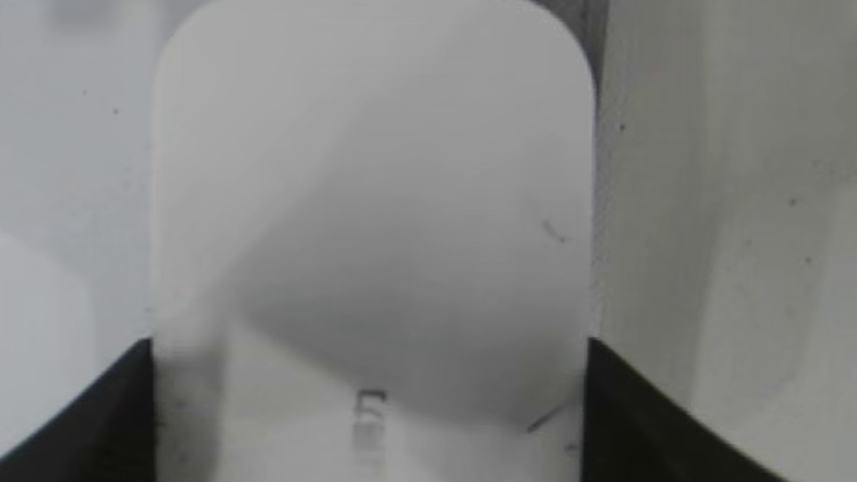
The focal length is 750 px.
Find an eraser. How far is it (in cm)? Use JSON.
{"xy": [371, 302], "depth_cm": 10.3}
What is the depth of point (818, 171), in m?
0.15
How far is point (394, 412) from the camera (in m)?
0.10
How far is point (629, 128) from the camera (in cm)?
14.3
